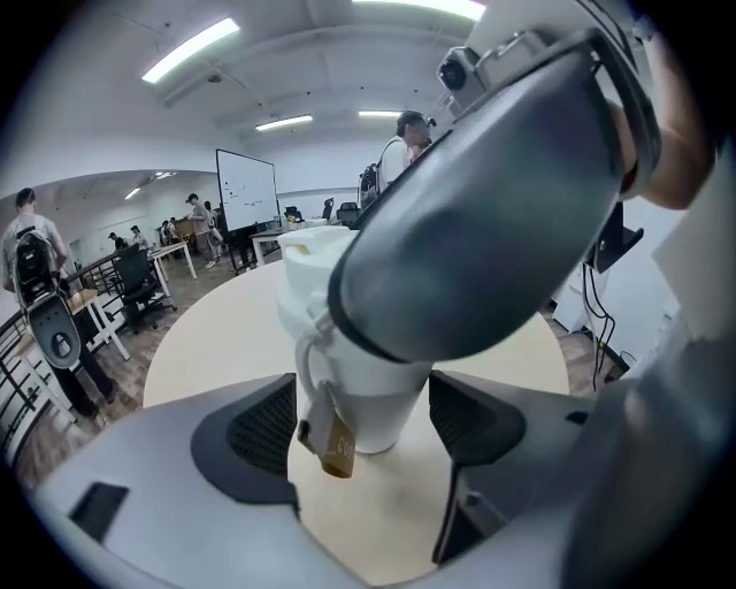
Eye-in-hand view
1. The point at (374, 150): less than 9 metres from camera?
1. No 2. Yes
2
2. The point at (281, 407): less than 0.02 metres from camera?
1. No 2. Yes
1
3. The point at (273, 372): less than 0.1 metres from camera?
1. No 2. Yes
1
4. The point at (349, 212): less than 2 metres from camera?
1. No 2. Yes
1
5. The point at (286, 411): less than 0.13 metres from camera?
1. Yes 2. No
1
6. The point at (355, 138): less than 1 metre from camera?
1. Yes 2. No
2
